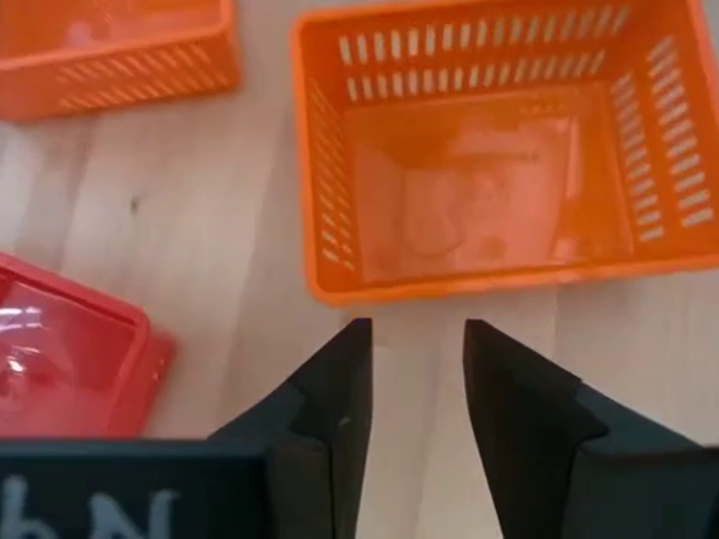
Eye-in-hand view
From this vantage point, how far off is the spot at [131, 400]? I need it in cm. around 18 cm
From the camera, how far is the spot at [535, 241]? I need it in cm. around 21 cm
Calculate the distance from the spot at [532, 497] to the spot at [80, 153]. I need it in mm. around 252 mm
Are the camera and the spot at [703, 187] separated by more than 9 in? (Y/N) N
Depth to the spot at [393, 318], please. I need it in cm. around 22 cm
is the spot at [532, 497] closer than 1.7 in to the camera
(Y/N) N
